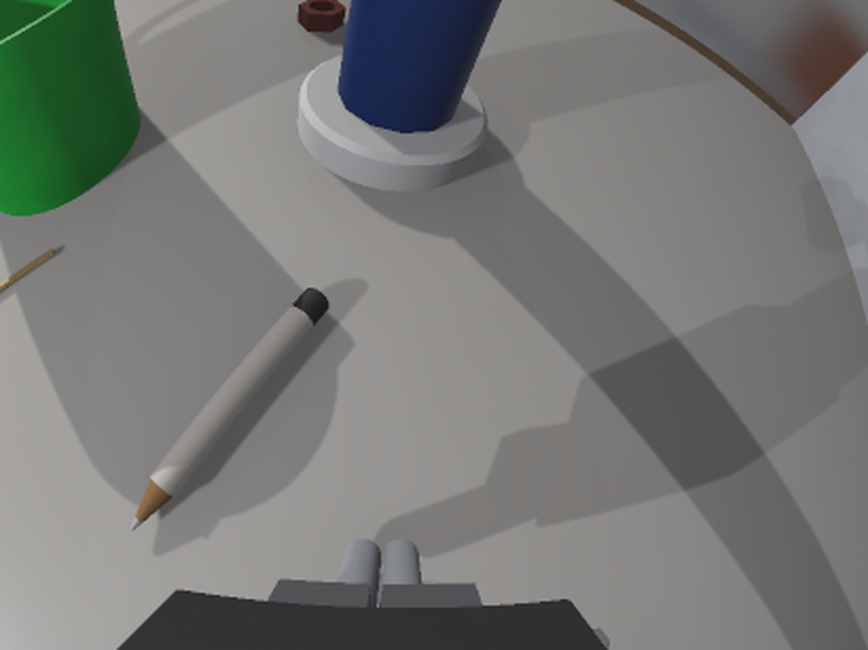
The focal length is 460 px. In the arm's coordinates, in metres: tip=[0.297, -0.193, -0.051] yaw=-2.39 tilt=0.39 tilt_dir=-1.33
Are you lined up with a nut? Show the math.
Nut: pixel (320, 20)
Spot straight below the gripper: (378, 556)
Gap right in the image ≈ -0.046 m
Gap up in the image ≈ 0.281 m
Image right, in the arm's axes = (cos(yaw), sin(yaw)) = (cos(-2.39), sin(-2.39)) = (-0.731, -0.683)
Image up, in the arm's axes = (-sin(yaw), cos(yaw)) = (0.683, -0.731)
Move = gap right × image right + gap up × image up = -0.046 × (-0.731, -0.683) + 0.281 × (0.683, -0.731) = (0.226, -0.174) m
Target = tip + move = (0.297, -0.193) + (0.226, -0.174) = (0.523, -0.367) m
Length of the move = √(0.226² + (-0.174)²) = 0.285 m
Lined up (within 0.02 m)? 0.285 ≥ 0.02, so no
